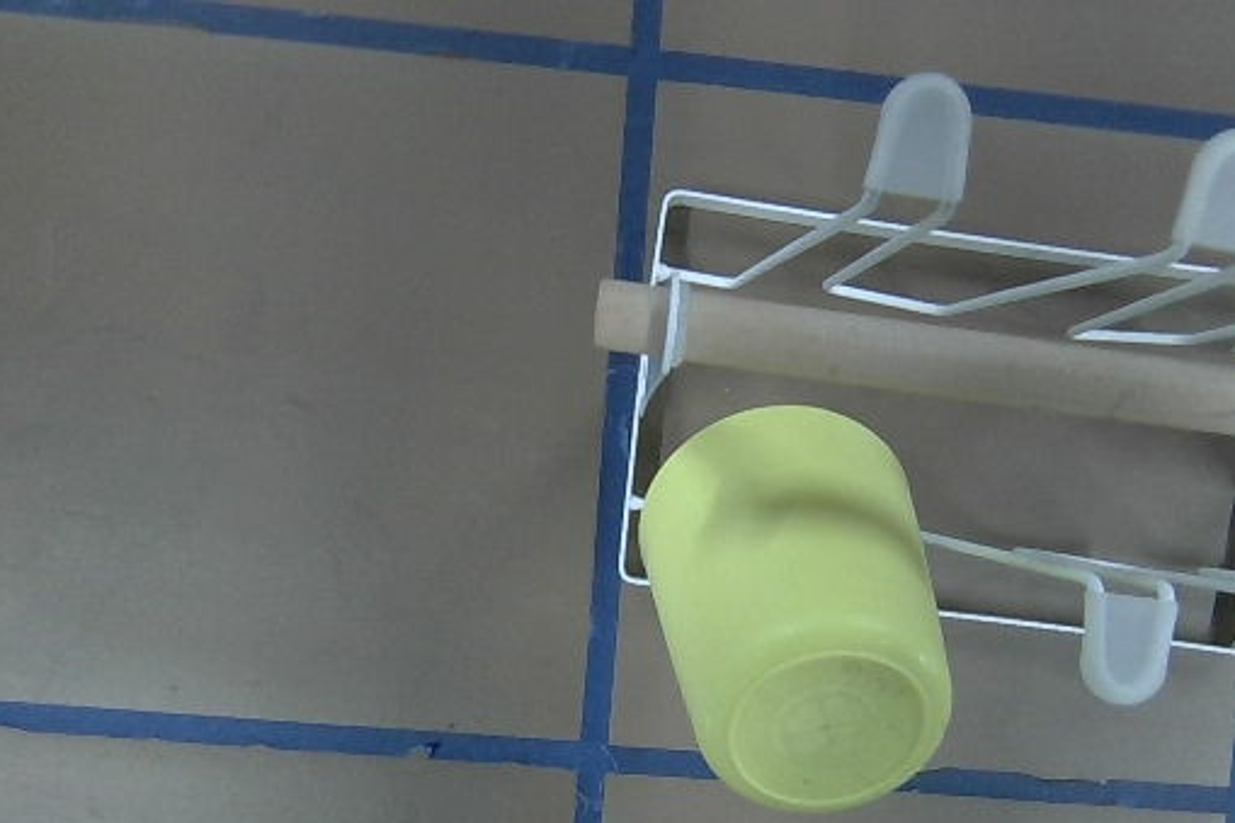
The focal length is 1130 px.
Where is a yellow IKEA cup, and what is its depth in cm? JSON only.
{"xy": [787, 564], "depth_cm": 24.9}
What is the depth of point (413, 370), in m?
0.385
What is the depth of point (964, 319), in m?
0.393
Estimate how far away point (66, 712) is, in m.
0.387
